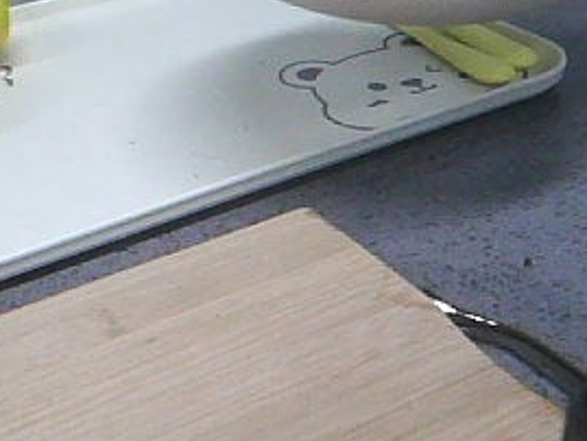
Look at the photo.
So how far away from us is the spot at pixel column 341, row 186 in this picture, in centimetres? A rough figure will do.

47 cm

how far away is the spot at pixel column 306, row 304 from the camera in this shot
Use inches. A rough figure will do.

14 in

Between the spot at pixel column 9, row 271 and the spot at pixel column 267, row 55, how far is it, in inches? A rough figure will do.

9 in

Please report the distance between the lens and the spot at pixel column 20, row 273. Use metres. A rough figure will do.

0.41 m

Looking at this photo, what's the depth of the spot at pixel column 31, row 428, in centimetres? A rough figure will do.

32 cm

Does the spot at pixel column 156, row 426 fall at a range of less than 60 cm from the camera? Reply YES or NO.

YES

